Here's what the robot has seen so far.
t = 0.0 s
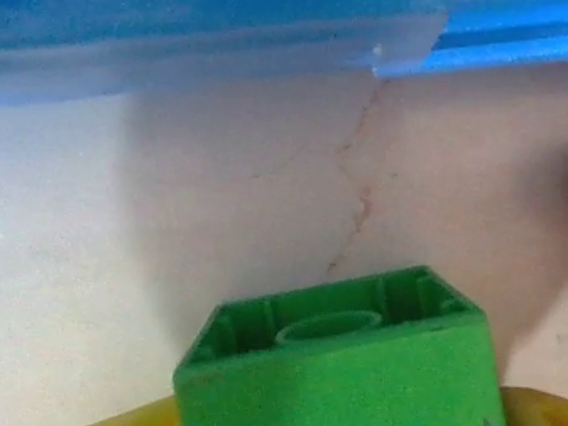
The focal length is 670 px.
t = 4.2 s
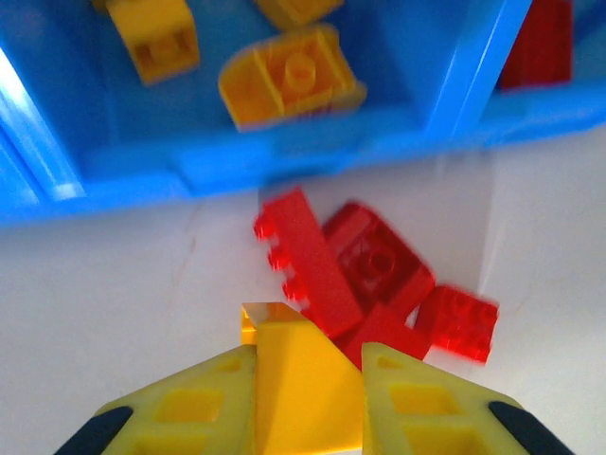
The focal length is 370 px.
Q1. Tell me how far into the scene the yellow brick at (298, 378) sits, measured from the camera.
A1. 0.080 m.

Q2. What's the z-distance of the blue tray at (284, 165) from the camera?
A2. 0.150 m.

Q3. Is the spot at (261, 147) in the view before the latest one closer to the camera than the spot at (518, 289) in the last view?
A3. Yes.

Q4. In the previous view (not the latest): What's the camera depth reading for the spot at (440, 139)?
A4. 0.095 m.

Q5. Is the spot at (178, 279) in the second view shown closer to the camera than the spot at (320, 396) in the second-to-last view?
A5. No.

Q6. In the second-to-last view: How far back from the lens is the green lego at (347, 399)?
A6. 0.065 m.

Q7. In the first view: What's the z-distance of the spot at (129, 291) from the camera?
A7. 0.098 m.

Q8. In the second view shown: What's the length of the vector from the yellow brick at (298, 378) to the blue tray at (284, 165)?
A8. 0.091 m.

